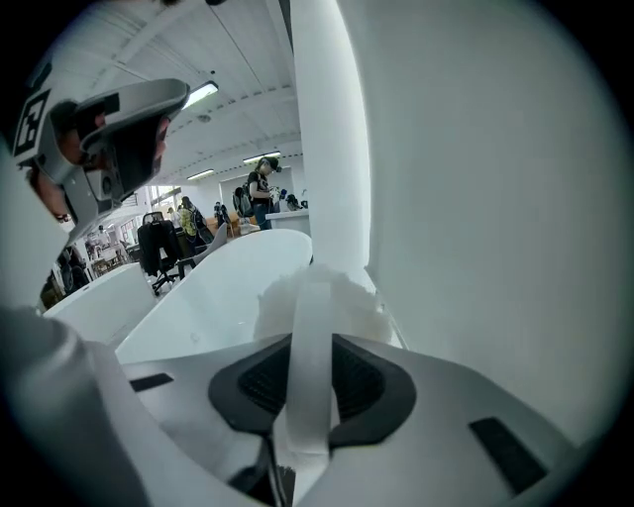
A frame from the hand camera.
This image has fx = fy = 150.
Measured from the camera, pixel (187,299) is 572mm away.
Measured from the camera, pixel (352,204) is 371mm away.
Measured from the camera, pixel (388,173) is 241mm away.
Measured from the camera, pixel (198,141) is 2372mm away.
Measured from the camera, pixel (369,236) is 397mm away.
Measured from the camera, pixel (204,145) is 2647mm away.
